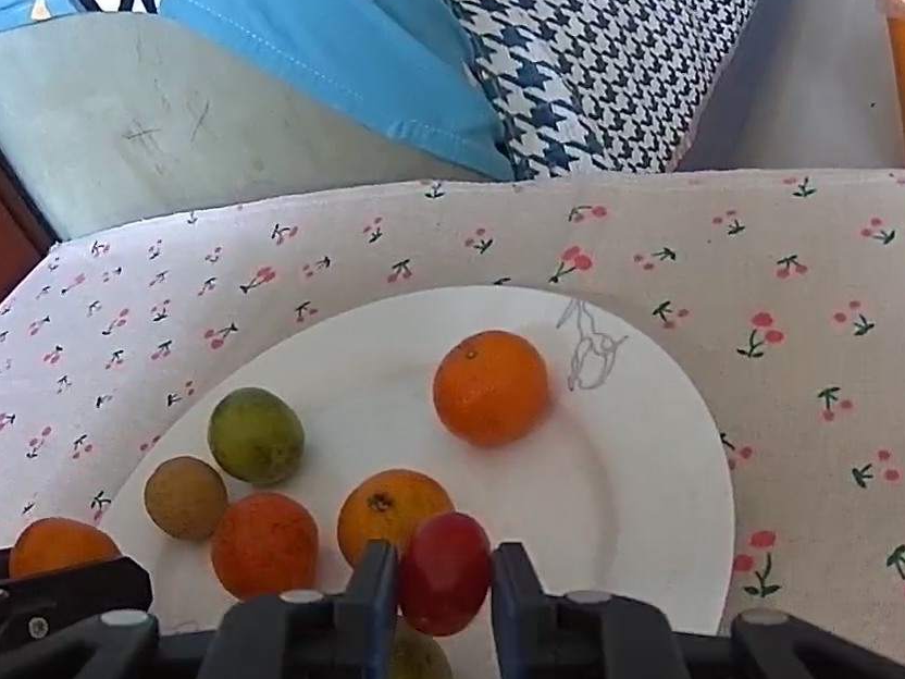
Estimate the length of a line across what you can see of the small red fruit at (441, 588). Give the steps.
Physical size ~ 2.2 cm
Edges: (429, 633), (462, 513)
Apparent size = sqrt((462 - 429)**2 + (633 - 513)**2) = 124 px
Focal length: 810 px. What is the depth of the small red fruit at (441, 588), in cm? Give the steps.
Distance from the camera = focal length * physical size / apparent size = 810 * 2.2 / 124 = 14.4 cm
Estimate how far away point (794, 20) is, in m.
1.064
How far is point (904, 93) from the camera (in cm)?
58.2
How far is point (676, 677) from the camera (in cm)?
7.6
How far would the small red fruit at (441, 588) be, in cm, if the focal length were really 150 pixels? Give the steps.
Distance from the camera = focal length * physical size / apparent size = 150 * 2.2 / 124 = 2.7 cm
